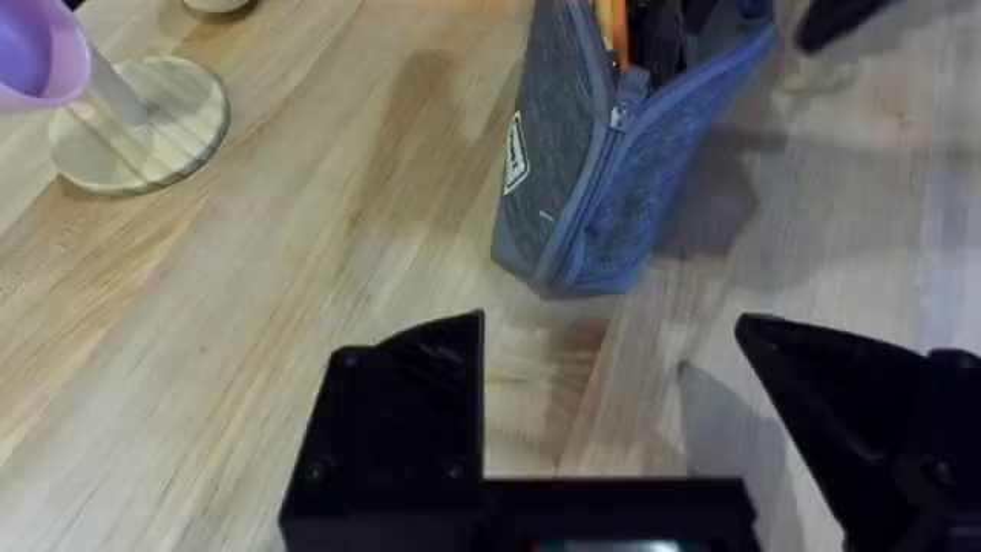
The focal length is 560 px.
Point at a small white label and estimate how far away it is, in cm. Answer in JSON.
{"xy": [518, 169], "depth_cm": 26.5}
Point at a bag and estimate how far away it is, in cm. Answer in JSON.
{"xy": [607, 128], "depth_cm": 22.4}
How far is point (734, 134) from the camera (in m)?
0.330
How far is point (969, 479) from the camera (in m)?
0.126
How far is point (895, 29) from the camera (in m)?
0.367
